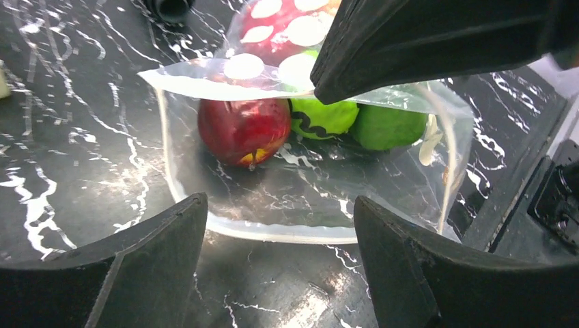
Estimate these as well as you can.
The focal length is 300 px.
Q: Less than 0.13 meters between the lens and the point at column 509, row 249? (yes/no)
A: No
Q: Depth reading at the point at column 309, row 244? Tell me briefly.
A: That's 0.251 meters.
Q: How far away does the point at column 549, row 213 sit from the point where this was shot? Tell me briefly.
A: It's roughly 0.357 meters from the lens.
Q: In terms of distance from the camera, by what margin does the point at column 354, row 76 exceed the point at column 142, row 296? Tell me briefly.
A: Estimated 0.034 meters.
